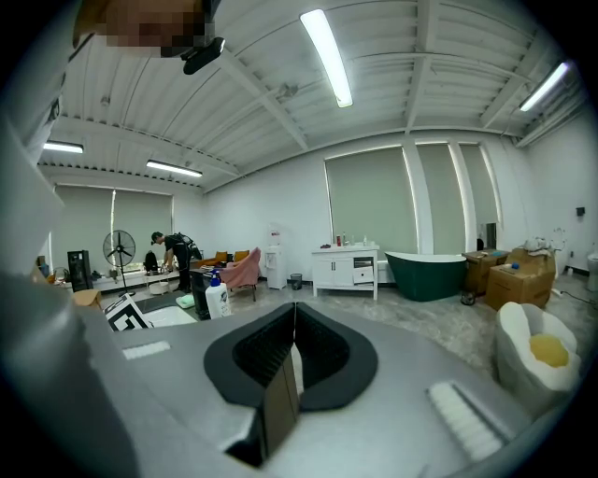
what is distance of the spot at pixel (x=319, y=128) to the camera
=> 2.1 m.
Estimate how far the spot at pixel (x=370, y=202) lies from the spot at pixel (x=348, y=285) in the physical scene.
=> 1.5 m.
The spot at pixel (x=275, y=175) is how far from the camera?
=> 3.0 m.
Find the distance between the spot at pixel (x=299, y=245) and the camera.
=> 2.8 m.
The spot at pixel (x=320, y=296) is less than 0.9 m from camera, true? Write 1 for yes and 0 for no.
=> 0
How far does the camera sit from the spot at pixel (x=370, y=202)?
=> 2.3 m.
Range to the spot at pixel (x=348, y=285)?
=> 1.9 m.
depth from camera for the spot at pixel (x=370, y=278)
=> 1.8 m.
